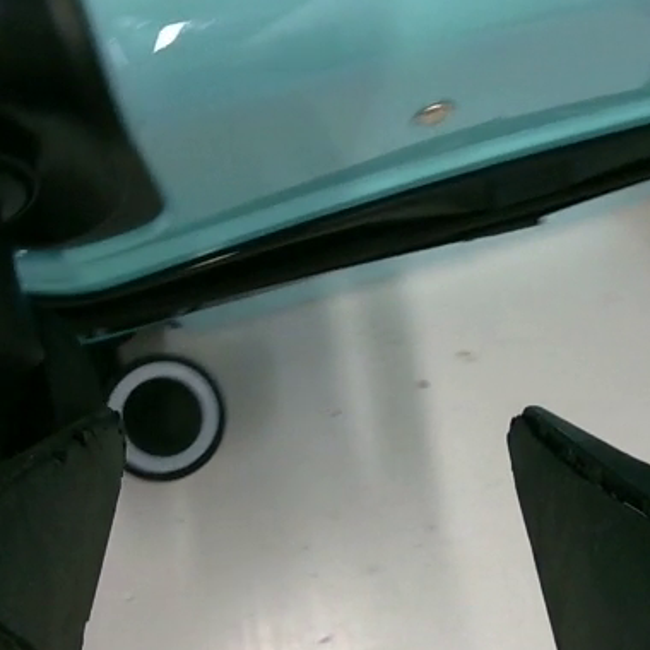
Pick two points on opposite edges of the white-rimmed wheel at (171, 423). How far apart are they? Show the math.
True span: about 5.8 cm
Edge pixels: (154, 360), (185, 474)
Span in pixels = sqrt((185 - 154)^2 + (474 - 360)^2) = 118 px
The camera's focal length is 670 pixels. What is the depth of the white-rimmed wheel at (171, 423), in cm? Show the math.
Distance = focal length * true span / span in pixels = 670 * 5.8 / 118 = 32.9 cm
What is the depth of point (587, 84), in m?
0.174
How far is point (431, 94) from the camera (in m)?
0.159
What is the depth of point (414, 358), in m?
0.345
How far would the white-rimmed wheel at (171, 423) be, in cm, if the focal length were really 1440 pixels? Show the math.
Distance = focal length * true span / span in pixels = 1440 * 5.8 / 118 = 70.8 cm
